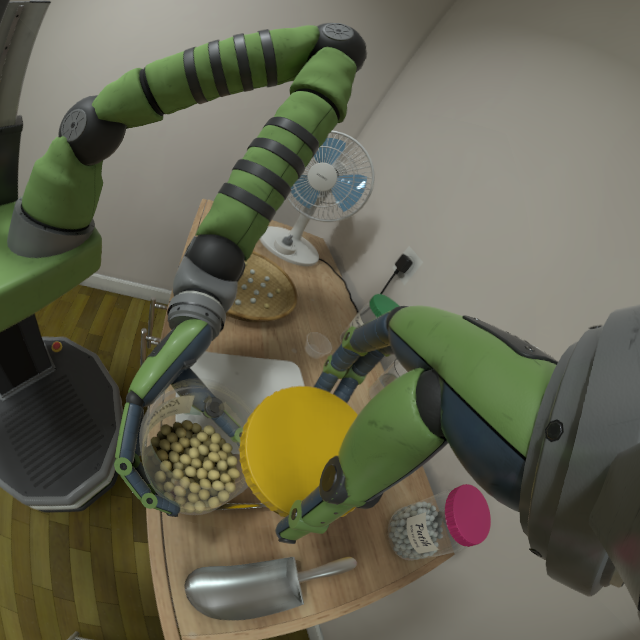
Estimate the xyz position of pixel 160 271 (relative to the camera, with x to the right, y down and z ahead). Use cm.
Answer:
(-85.9, -26.1, 129.8)

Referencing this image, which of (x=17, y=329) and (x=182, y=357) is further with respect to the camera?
(x=17, y=329)

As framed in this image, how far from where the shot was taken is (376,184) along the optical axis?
86.0 cm

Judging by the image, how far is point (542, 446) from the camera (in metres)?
0.035

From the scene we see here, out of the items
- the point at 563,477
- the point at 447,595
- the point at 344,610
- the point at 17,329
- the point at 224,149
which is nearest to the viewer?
the point at 563,477

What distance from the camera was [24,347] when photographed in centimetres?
47.6

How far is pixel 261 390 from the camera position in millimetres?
423

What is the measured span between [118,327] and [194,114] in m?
1.078

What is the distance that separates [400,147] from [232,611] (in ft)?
3.768

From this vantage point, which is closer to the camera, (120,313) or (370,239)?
(370,239)

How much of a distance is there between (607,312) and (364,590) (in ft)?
1.799

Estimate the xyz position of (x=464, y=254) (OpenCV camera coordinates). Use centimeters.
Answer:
(31.2, -14.1, 52.7)

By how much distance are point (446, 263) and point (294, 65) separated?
0.495m

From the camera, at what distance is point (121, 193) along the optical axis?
0.941 metres

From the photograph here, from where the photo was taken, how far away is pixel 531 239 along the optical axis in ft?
1.283

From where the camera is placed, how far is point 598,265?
0.896 ft

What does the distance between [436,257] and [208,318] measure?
53.1 cm

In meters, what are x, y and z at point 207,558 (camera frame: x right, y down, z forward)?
(-0.132, 0.281, 0.219)

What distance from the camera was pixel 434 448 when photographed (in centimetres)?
7.3

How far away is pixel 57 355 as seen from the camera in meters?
0.668

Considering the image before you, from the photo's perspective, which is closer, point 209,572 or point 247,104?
point 209,572

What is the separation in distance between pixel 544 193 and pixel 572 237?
0.111 metres

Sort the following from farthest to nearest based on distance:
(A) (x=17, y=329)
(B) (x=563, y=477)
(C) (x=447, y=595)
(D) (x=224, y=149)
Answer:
1. (D) (x=224, y=149)
2. (A) (x=17, y=329)
3. (C) (x=447, y=595)
4. (B) (x=563, y=477)
